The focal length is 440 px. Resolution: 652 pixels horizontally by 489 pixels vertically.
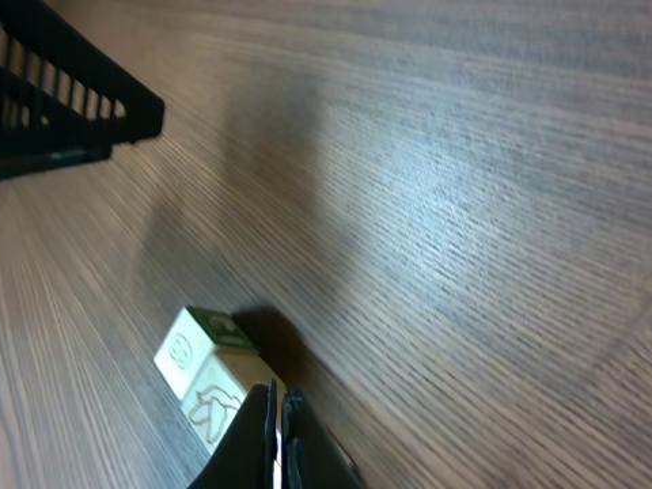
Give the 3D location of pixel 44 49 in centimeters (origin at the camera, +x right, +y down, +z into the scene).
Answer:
(-8.7, -6.1, 12.7)

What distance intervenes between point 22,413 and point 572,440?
13.89 inches

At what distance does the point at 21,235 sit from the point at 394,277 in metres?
0.383

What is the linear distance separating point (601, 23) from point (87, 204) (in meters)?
0.328

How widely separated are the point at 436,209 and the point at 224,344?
0.100 meters

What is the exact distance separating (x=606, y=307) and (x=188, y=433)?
182 millimetres

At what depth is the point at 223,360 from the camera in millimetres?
171

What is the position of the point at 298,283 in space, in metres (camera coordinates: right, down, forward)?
(-0.013, 0.017, 0.196)

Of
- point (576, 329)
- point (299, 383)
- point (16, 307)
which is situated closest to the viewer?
point (576, 329)

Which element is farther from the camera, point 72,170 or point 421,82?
point 72,170

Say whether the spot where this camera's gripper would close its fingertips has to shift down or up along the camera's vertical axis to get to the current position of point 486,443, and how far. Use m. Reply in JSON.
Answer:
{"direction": "down", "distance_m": 0.027}

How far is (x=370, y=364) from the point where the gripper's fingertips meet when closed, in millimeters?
80

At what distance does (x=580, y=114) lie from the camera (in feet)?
0.496

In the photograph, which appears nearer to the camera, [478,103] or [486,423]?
[486,423]

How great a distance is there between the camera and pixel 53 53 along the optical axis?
0.426 ft

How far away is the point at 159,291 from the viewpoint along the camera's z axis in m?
0.249

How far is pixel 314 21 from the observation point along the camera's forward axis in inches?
9.14

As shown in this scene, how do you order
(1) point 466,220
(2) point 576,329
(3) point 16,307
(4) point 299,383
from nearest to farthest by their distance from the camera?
1. (2) point 576,329
2. (1) point 466,220
3. (4) point 299,383
4. (3) point 16,307

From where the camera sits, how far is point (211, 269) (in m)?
0.229

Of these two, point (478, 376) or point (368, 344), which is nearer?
point (478, 376)

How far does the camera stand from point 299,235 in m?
0.202

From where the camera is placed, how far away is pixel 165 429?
22.0cm

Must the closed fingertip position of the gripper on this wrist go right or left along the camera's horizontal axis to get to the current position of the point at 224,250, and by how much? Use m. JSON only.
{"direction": "left", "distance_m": 0.043}

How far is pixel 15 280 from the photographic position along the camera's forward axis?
0.371 metres

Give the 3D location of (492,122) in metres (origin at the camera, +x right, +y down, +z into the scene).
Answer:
(0.060, -0.044, 0.166)

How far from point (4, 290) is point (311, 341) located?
13.84 inches

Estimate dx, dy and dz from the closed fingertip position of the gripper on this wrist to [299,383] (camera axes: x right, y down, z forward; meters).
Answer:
(-0.001, 0.023, 0.089)
